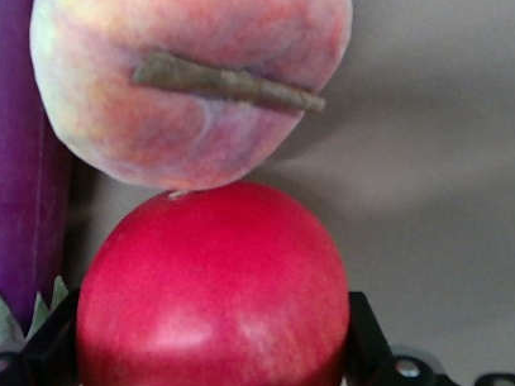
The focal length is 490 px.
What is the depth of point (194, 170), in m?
0.12
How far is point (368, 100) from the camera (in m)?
0.17
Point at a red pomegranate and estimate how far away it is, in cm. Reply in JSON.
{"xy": [214, 320], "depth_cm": 10.6}
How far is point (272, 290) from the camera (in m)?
0.11
